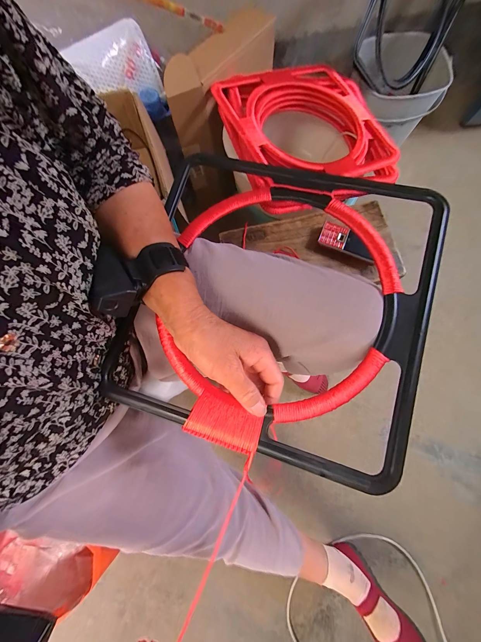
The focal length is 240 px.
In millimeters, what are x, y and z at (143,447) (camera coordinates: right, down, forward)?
(-140, 182, 353)

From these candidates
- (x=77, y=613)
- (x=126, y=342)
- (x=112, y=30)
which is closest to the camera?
(x=126, y=342)

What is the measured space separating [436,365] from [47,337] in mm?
937

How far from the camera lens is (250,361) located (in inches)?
9.65

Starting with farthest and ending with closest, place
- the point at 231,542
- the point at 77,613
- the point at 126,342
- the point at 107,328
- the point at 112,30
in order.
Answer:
the point at 77,613
the point at 112,30
the point at 231,542
the point at 126,342
the point at 107,328

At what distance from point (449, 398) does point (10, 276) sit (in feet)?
3.29

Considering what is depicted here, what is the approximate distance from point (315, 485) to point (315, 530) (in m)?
0.10

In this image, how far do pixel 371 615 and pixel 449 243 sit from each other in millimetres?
1012

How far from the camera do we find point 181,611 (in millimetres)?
619

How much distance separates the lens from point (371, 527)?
0.67 metres

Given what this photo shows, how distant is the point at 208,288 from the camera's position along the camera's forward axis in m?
0.28

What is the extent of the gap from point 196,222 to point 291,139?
0.63 m

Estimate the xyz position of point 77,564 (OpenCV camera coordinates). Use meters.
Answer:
(-0.364, 0.542, 0.544)

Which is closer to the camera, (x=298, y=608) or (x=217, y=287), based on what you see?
(x=217, y=287)

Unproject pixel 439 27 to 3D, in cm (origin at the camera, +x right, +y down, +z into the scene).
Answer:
(55.1, -81.2, 67.7)

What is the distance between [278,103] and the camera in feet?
2.10

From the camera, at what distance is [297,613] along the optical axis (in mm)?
623

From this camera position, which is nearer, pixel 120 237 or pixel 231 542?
pixel 120 237

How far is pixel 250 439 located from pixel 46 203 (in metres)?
0.26

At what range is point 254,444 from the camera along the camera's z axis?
249 millimetres

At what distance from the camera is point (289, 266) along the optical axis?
28.7cm

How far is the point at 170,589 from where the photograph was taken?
25.34 inches

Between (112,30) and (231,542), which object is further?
(112,30)
